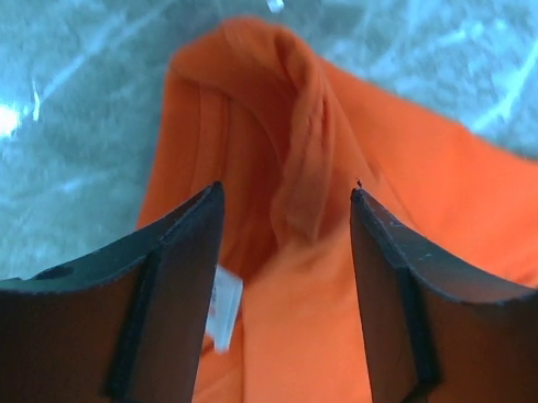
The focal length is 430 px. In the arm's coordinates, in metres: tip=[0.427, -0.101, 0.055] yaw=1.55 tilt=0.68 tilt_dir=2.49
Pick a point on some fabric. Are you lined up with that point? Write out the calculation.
Fabric: pixel (264, 120)
Spot straight below the gripper: (256, 164)
Offset right in the image ≈ 0.004 m
Offset up in the image ≈ 0.019 m
Image right, in the arm's axes = (cos(yaw), sin(yaw)) = (cos(1.55), sin(1.55)) = (0.021, 1.000)
Image up, in the arm's axes = (-sin(yaw), cos(yaw)) = (-1.000, 0.021)
Move = offset right · image right + offset up · image up = 0.004 · (0.021, 1.000) + 0.019 · (-1.000, 0.021) = (-0.019, 0.004) m
Goal = tip + move = (0.427, -0.101) + (-0.019, 0.004) = (0.408, -0.097) m
Distance to move = √((-0.019)² + 0.004²) = 0.019 m
Lined up (within 0.02 m)? 0.019 < 0.02, so yes
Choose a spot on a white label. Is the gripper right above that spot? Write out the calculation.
White label: pixel (228, 288)
Spot straight below the gripper: (256, 164)
Offset right in the image ≈ -0.017 m
Offset up in the image ≈ -0.049 m
Image right, in the arm's axes = (cos(yaw), sin(yaw)) = (cos(1.55), sin(1.55)) = (0.021, 1.000)
Image up, in the arm's axes = (-sin(yaw), cos(yaw)) = (-1.000, 0.021)
Move = offset right · image right + offset up · image up = -0.017 · (0.021, 1.000) + (-0.049) · (-1.000, 0.021) = (0.049, -0.018) m
Goal = tip + move = (0.427, -0.101) + (0.049, -0.018) = (0.476, -0.119) m
Distance to move = √(0.049² + (-0.018)²) = 0.052 m
Lined up (within 0.02 m)? 0.052 ≥ 0.02, so no
